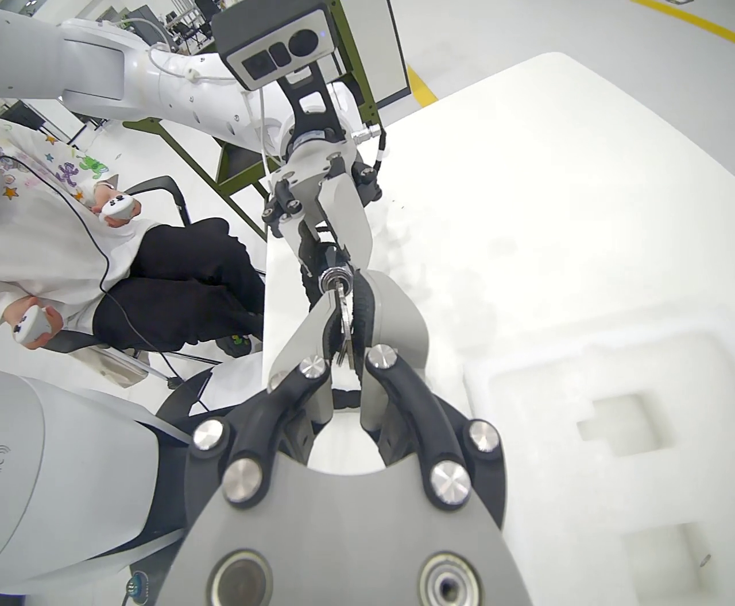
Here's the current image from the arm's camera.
In camera coordinates, the small metal key at pixel (344, 329) has a depth of 4.6 inches.
The camera is separated from the round keyhole at pixel (334, 279) by 6.2 inches.
Of the surface at (494, 139) and the surface at (116, 229), the one with the larger depth is the surface at (116, 229).
The distance from the round keyhole at pixel (334, 279) to the small metal key at pixel (344, 329) is 1.9 inches.
The distance of the surface at (118, 433) from the surface at (390, 98) is about 80.9 inches.
The real-world distance between the surface at (68, 271) and the surface at (494, 139) is approximately 36.6 inches.
The estimated depth of the surface at (193, 181) from the camera is 85.9 inches.
